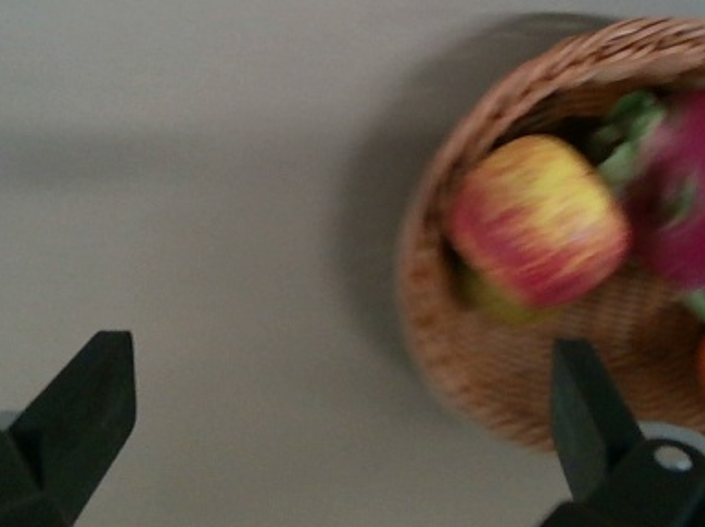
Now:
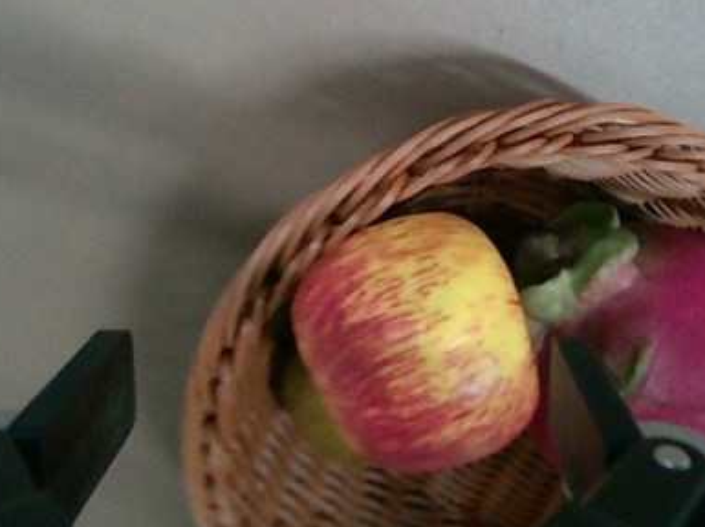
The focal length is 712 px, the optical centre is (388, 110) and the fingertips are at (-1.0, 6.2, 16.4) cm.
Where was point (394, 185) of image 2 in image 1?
[488, 129]
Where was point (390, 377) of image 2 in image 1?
[524, 244]
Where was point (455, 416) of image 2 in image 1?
[572, 254]
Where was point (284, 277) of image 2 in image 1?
[437, 214]
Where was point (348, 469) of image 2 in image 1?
[526, 329]
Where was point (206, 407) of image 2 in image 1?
[412, 314]
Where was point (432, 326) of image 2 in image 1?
[538, 205]
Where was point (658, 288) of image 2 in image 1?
[688, 135]
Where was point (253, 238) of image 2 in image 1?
[402, 199]
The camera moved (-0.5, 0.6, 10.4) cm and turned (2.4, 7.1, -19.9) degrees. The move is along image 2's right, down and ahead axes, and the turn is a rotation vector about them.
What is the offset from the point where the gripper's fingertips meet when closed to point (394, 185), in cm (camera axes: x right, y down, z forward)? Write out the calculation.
Match in image 1: (488, 129)
Lens distortion: small, but the point shifts too little to triangulate reliably
Estimated depth ≈ 21.5 cm
Right of the camera = (x - centre x) · depth / focal length = (394 - 388) · 21.5 / 712 = 0.2 cm
Down from the camera = (y - centre y) · depth / focal length = (185 - 110) · 21.5 / 712 = 2.3 cm
From the fingertips = (right, down, depth) - fingertips = (0.2, 2.3, 21.5) - (-1.0, 6.2, 16.4) = (1.2, -3.9, 5.1) cm
Between the fingers? no
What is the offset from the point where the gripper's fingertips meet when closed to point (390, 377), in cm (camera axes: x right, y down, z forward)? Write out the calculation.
Match in image 1: (524, 244)
Lens distortion: small
Without the rotation = (524, 244) rotated by (-2.4, -7.1, 19.9) degrees = (378, 296)
Shift in y = 296 - 377 = -81 px
Pixels from centre = 296 - 110 = 186 px
Depth = (focal length · move down - pixels from centre · move ahead) / shift = (712 · 0.6 - 186 · 10.4) / (-81) = (427.2 - 1934.4) / (-81) = -1507.2 / (-81) = 18.6 cm
Right of the camera = (x - centre x) · depth / focal length = (390 - 388) · 18.6 / 712 = 0.1 cm
Down from the camera = (y - centre y) · depth / focal length = (377 - 110) · 18.6 / 712 = 7.0 cm
From the fingertips = (right, down, depth) - fingertips = (0.1, 7.0, 18.6) - (-1.0, 6.2, 16.4) = (1.1, 0.8, 2.2) cm
Between the fingers? no
